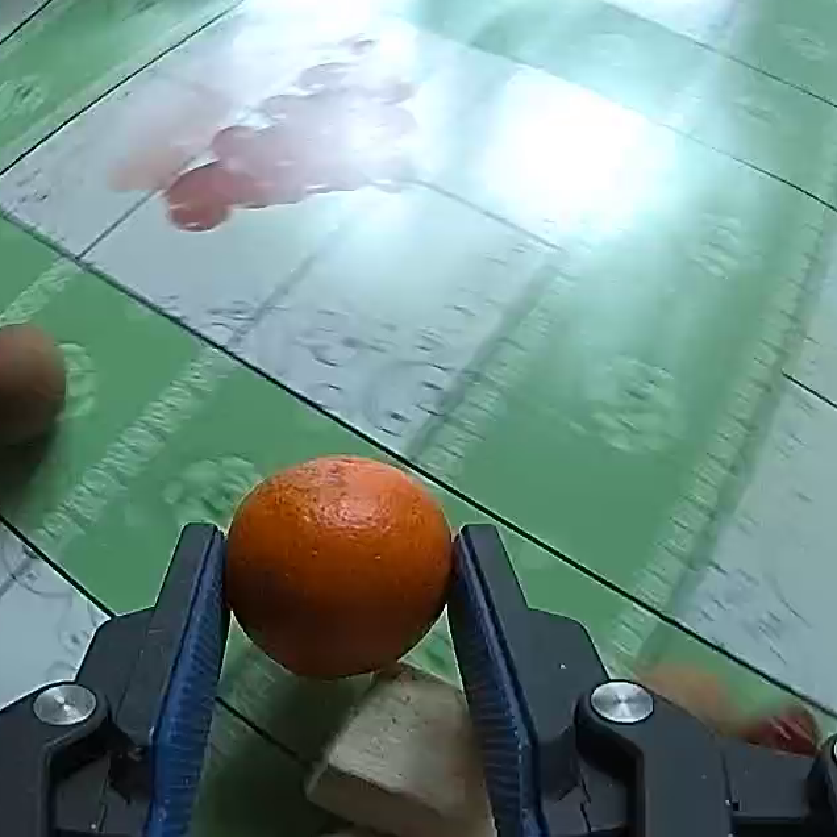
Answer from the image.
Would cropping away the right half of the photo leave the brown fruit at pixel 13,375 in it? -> Yes.
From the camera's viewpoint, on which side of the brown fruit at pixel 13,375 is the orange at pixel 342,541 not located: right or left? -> Left.
